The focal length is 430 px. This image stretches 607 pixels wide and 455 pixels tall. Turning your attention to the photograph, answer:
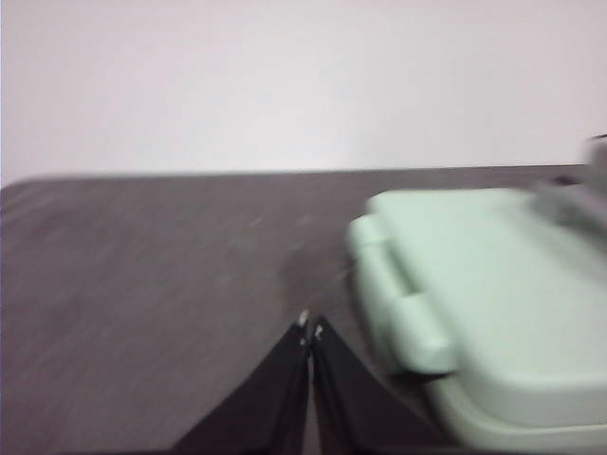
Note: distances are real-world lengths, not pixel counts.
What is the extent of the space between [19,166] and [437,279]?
2.250 ft

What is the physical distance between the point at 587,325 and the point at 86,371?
0.34m

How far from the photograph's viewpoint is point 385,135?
737 mm

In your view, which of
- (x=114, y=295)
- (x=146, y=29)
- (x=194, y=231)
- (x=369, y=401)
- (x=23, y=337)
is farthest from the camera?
(x=146, y=29)

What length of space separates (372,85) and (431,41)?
11.1cm

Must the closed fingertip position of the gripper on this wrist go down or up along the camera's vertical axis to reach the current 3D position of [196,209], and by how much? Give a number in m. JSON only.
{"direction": "up", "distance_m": 0.056}

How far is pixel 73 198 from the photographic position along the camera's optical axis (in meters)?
0.62

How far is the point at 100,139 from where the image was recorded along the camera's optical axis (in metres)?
0.68

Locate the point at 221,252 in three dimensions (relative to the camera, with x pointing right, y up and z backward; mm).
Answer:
(-101, -28, -487)

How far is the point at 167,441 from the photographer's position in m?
0.28

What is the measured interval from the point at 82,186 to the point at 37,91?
151 mm

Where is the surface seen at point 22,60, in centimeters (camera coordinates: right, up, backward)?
(-41.4, 24.1, -61.9)

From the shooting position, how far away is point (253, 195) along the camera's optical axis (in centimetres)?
63.7

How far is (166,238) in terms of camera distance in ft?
1.69

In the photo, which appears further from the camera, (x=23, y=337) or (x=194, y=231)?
(x=194, y=231)

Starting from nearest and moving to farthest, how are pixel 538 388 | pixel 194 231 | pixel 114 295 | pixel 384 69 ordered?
pixel 538 388 → pixel 114 295 → pixel 194 231 → pixel 384 69

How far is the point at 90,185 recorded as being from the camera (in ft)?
2.18

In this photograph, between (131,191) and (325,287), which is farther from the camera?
(131,191)

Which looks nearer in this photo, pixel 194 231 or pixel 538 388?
pixel 538 388

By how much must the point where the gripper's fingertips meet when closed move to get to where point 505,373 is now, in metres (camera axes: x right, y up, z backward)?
(0.096, -0.043, -0.093)

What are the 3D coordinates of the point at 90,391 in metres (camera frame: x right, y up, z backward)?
(-0.157, -0.117, -0.309)

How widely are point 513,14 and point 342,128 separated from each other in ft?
1.03

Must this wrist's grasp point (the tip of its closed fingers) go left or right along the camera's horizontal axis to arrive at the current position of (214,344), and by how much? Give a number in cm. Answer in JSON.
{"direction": "left", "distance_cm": 8.0}

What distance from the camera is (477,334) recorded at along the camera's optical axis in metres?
0.24

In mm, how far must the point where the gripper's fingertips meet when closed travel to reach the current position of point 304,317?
244

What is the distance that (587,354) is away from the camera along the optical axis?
0.22m

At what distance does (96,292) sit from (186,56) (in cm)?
39.4
